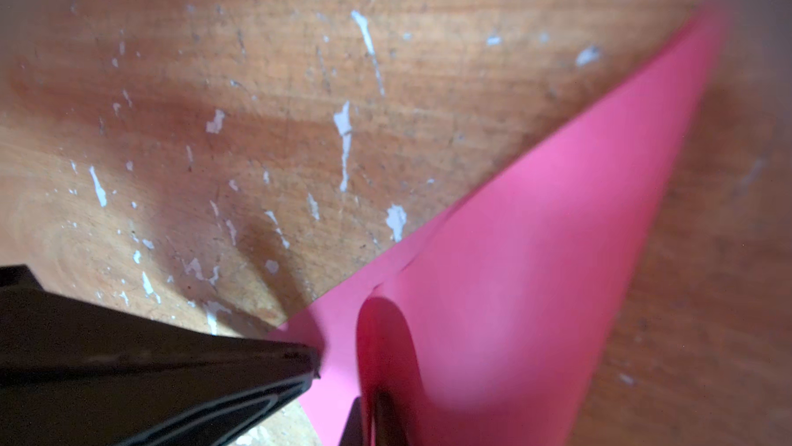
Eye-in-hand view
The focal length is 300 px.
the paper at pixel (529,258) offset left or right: 0.034 metres right
